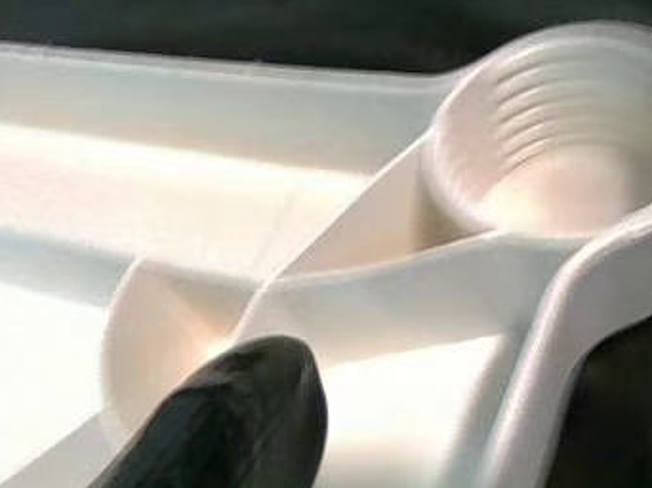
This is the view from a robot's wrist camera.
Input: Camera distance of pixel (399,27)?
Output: 20.9 centimeters
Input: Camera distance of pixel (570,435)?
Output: 12.3 centimeters
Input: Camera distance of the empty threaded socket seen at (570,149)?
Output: 15.2 centimeters
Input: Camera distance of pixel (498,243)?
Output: 13.0 centimeters
